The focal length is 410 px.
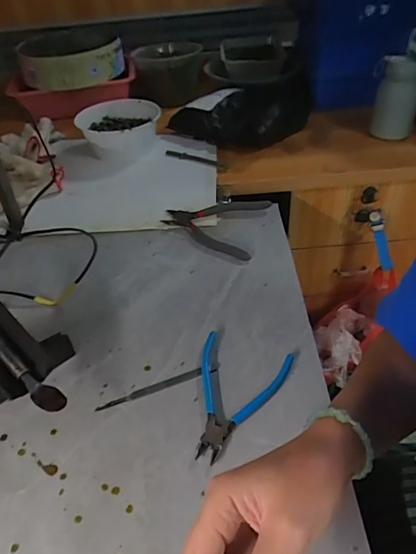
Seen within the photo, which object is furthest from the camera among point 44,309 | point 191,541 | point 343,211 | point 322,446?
point 343,211

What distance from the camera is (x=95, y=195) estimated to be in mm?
776

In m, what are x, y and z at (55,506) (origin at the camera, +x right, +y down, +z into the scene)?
(-0.142, 0.213, 0.385)

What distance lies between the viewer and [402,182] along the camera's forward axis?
782 mm

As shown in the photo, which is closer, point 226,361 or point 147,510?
point 147,510

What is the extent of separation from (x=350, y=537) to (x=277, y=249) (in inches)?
15.21

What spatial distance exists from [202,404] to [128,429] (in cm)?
8.1

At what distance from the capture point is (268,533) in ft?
0.76

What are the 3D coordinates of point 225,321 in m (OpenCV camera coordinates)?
(0.023, 0.057, 0.529)

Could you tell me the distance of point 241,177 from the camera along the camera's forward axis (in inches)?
30.80

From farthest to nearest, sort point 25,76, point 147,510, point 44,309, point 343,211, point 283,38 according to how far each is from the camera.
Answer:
point 283,38
point 25,76
point 343,211
point 44,309
point 147,510

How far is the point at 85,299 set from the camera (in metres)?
0.59

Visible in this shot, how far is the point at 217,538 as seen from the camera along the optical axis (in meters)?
0.24

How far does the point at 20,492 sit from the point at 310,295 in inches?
29.79

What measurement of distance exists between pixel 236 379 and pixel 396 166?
0.54m

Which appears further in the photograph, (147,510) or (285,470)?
(147,510)

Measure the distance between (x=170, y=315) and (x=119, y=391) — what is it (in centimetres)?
12.8

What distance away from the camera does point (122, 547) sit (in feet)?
1.17

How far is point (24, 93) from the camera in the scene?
1.11 metres

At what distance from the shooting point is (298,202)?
81.8 cm

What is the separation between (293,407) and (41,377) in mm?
264

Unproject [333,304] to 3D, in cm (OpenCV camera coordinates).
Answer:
(30.7, 6.7, 101.5)

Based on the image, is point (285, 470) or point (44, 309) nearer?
point (285, 470)
